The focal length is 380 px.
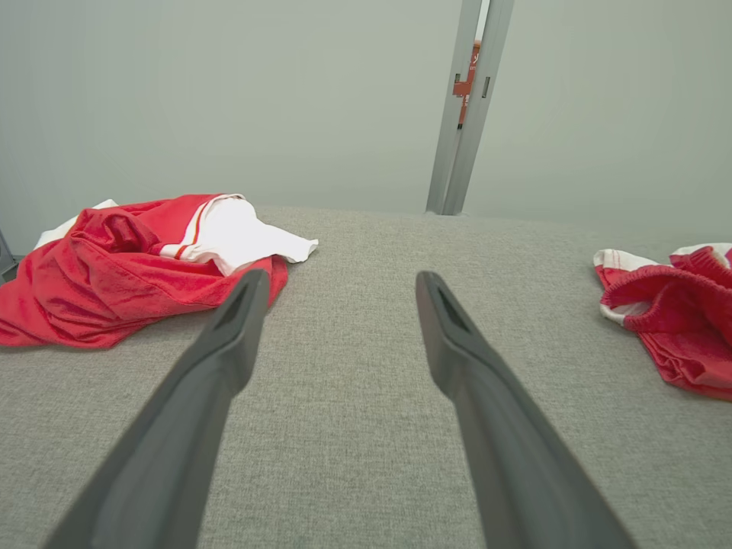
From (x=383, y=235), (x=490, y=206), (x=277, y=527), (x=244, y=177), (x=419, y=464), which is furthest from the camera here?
(x=490, y=206)

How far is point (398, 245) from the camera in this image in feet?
1.244

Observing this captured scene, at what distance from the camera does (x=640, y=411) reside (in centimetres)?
23.6

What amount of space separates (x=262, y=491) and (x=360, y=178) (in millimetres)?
632

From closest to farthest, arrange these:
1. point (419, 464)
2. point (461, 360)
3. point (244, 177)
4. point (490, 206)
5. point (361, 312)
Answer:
point (461, 360) < point (419, 464) < point (361, 312) < point (244, 177) < point (490, 206)

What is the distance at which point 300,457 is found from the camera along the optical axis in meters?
0.192

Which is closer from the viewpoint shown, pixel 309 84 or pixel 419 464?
pixel 419 464

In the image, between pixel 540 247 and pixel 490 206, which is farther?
pixel 490 206

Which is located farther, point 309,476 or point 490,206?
point 490,206

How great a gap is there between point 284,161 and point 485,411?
0.702m

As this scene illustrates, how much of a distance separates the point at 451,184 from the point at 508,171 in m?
0.111

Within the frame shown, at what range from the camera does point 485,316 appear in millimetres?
294

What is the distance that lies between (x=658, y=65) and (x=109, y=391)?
902 mm

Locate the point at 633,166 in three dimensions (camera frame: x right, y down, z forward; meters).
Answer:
(0.518, -0.210, 0.752)

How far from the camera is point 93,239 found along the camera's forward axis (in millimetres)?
221

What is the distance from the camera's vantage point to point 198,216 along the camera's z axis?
0.322 m

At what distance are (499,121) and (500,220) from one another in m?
0.326

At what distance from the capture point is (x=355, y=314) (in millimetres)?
282

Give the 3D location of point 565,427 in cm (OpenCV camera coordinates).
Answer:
(11.3, 8.7, 22.3)

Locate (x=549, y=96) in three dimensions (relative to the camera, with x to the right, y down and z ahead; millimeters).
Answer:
(324, -316, 674)

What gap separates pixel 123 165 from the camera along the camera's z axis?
685mm

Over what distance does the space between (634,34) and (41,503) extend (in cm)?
91.3

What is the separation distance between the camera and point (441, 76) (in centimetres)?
64.4
